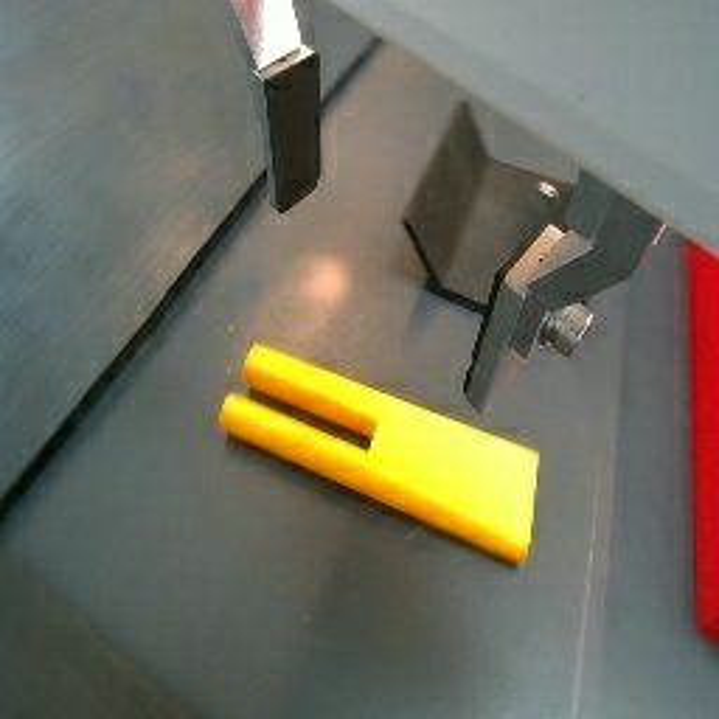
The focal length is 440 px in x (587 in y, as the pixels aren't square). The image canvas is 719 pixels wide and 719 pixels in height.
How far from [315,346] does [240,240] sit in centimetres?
9.2

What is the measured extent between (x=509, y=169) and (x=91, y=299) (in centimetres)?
28.7

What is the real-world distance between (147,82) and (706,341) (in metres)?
0.348

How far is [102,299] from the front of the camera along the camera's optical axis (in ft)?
0.792

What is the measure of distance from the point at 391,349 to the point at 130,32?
0.733 feet

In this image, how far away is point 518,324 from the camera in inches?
4.08

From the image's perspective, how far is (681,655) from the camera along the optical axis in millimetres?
176

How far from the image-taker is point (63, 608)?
0.584ft

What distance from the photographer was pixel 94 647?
0.168 metres

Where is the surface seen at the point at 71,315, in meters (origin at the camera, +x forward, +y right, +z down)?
(0.230, -0.148, -0.018)

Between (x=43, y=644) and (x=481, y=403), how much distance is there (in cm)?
17.0

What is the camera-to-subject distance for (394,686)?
0.171 meters

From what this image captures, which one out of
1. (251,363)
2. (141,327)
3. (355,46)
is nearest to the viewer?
(251,363)

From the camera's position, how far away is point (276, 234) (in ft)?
0.999

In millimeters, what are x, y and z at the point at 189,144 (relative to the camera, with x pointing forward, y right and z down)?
(290, -107, -108)

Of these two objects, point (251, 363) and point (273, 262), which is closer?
point (251, 363)

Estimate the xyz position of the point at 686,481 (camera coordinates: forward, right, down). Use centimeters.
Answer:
(21.2, 16.3, 4.4)

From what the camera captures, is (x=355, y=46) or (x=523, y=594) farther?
(x=355, y=46)

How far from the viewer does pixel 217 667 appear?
0.175 metres

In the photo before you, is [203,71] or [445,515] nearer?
[445,515]

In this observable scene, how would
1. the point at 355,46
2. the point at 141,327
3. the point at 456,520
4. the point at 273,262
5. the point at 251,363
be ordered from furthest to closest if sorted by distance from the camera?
the point at 355,46 > the point at 273,262 > the point at 141,327 > the point at 251,363 > the point at 456,520

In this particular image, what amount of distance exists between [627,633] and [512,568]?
0.156 feet

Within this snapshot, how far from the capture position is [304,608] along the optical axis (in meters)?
0.186
